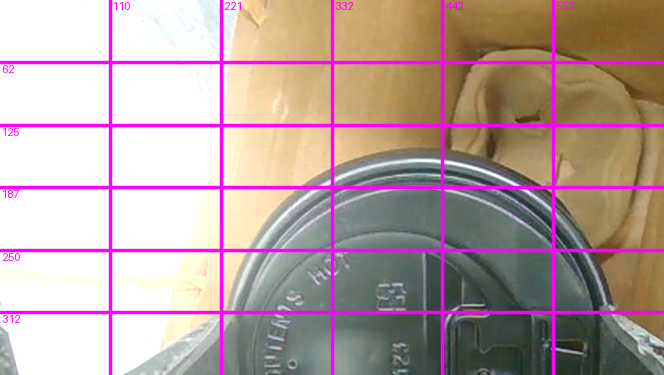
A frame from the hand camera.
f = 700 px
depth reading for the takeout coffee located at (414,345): 14 centimeters
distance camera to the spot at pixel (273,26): 21 centimeters
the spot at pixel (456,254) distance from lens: 14 centimeters
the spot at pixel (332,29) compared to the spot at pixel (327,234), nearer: The spot at pixel (327,234)
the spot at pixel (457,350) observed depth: 14 centimeters
